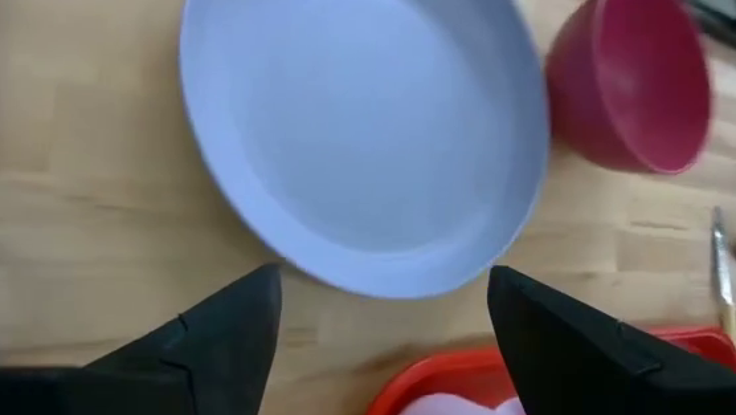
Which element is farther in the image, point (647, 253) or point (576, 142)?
point (647, 253)

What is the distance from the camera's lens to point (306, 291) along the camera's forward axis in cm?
25.2

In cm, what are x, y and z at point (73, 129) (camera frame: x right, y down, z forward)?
(-14.3, -3.8, 20.2)

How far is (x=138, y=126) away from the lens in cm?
21.6

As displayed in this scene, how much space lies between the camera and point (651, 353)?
0.06m

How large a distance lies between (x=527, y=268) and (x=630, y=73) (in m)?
0.20

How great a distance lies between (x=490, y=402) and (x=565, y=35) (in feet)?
0.89

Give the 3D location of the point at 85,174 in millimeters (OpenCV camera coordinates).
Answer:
(-138, -16, 203)

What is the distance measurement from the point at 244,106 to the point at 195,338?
0.643ft

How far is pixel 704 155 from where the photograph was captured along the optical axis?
49.7cm

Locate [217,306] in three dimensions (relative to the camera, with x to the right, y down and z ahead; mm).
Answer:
(-28, 19, 80)

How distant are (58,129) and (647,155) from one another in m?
0.40

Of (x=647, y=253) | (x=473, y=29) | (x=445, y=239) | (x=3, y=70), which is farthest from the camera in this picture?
(x=647, y=253)

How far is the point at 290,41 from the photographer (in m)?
0.26

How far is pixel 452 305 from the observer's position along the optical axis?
30.3cm

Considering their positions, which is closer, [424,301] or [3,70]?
[3,70]

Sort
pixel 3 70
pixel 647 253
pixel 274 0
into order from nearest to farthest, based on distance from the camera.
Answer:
pixel 3 70 → pixel 274 0 → pixel 647 253

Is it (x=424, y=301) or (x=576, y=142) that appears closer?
(x=424, y=301)

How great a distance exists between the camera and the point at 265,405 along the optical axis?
0.23m

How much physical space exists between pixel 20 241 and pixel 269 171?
0.400 feet

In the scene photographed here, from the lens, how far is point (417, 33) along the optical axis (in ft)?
1.01

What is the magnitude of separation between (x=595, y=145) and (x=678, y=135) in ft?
0.33

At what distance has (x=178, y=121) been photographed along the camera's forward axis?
226mm
